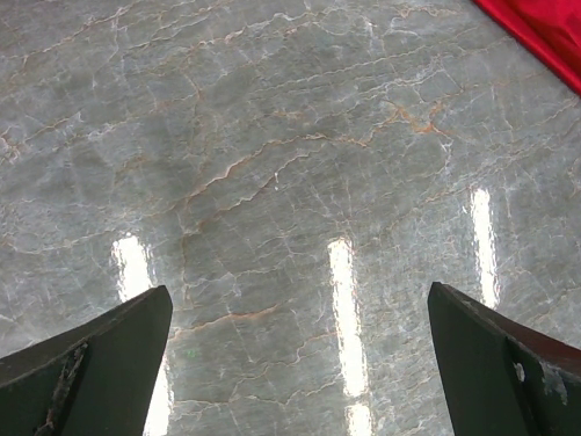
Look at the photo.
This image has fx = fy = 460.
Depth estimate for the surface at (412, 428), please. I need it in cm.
about 32.9 cm
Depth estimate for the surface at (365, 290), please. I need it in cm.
about 32.2 cm
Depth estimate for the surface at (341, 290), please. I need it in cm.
about 31.9 cm
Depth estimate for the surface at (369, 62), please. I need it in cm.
about 32.3 cm
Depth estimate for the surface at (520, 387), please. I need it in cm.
about 8.4 cm
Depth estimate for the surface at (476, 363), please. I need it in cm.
about 10.6 cm
